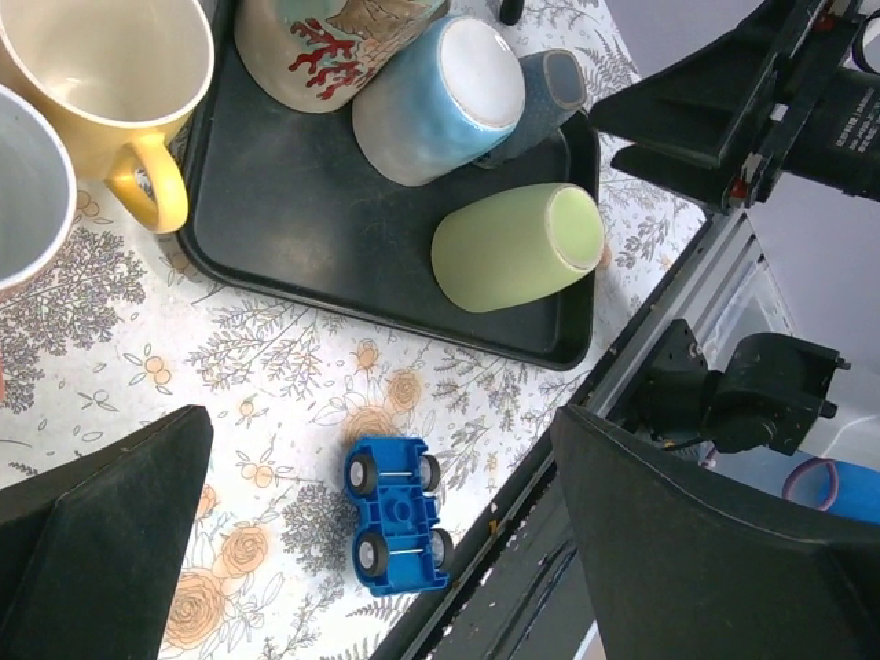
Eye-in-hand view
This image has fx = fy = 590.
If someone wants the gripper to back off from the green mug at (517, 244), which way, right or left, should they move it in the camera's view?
left

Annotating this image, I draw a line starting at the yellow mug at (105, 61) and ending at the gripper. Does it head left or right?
right

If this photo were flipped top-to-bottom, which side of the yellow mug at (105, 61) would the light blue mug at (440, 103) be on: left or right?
right

